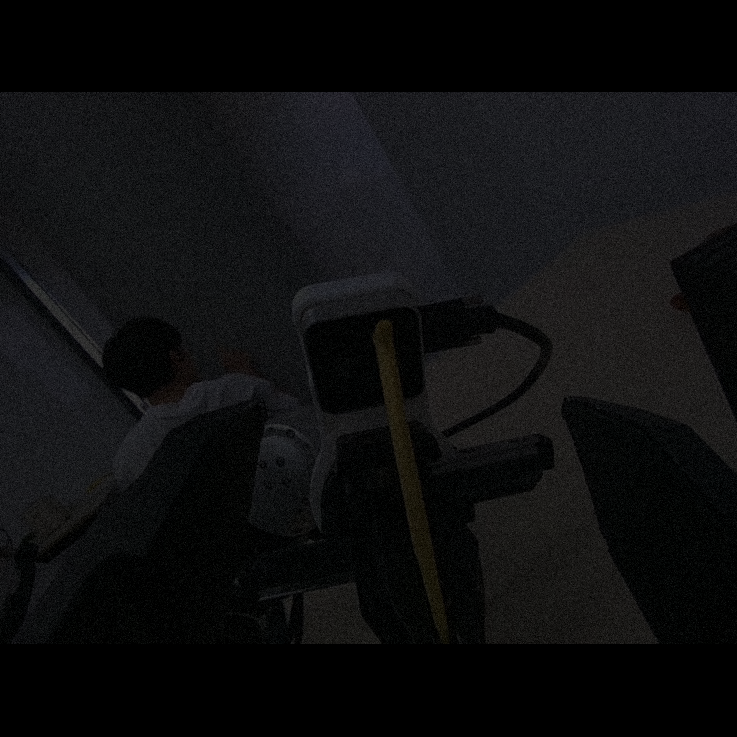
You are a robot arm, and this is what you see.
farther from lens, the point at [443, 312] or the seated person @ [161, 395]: the seated person @ [161, 395]
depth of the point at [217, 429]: 8 cm
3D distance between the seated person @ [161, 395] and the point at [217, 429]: 122 cm
